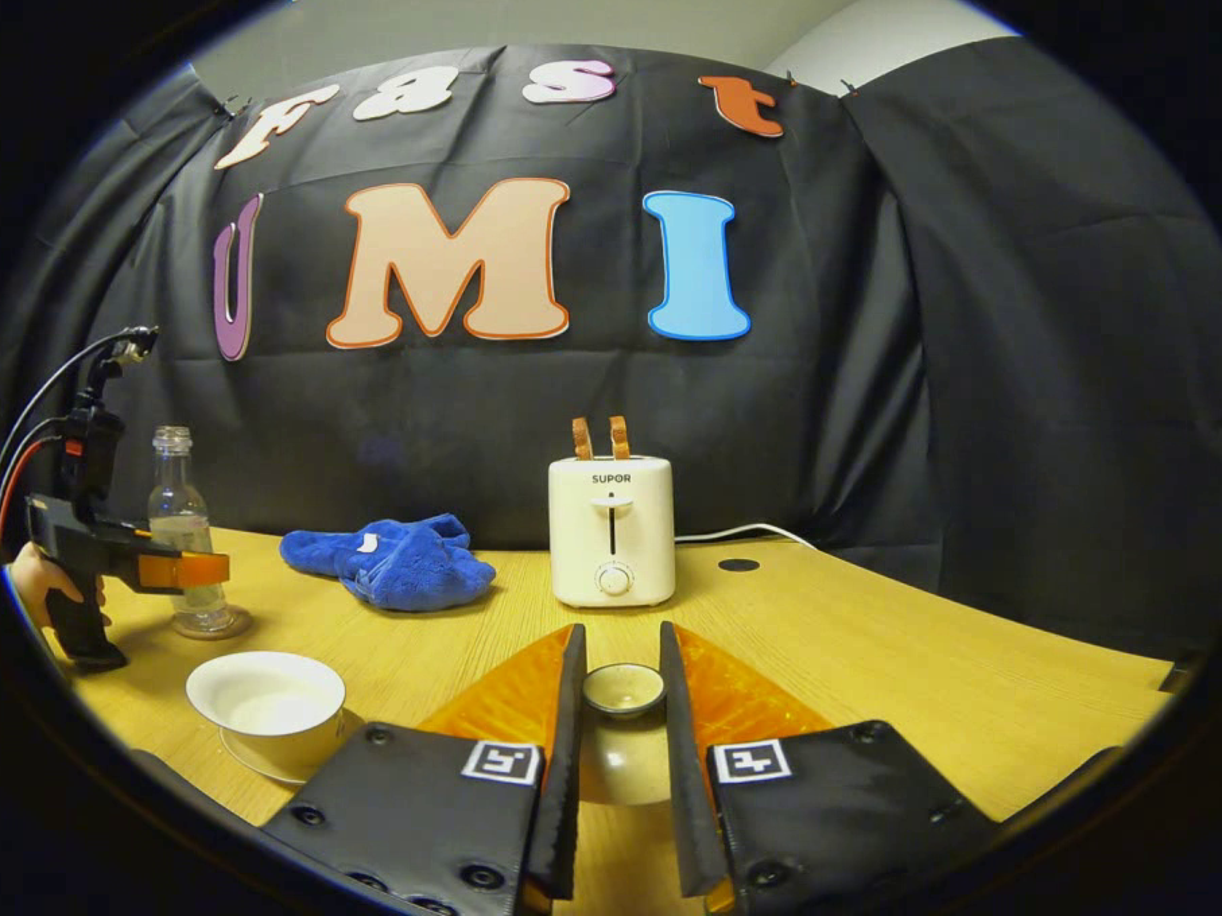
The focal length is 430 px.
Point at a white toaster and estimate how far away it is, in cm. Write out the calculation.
Position in the image: (611, 493)
Endpoints: (549, 533), (672, 530)
Span in the image = √((672 - 549)² + (533 - 530)²) = 123 px
Actual span ≈ 12.7 cm
Depth = focal length · actual span / span in the image = 430 · 12.7 / 123 = 44.4 cm
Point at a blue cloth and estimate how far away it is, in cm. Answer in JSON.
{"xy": [414, 570], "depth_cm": 38.9}
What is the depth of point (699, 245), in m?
0.649
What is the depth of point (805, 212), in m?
0.661
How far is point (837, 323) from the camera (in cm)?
64.1
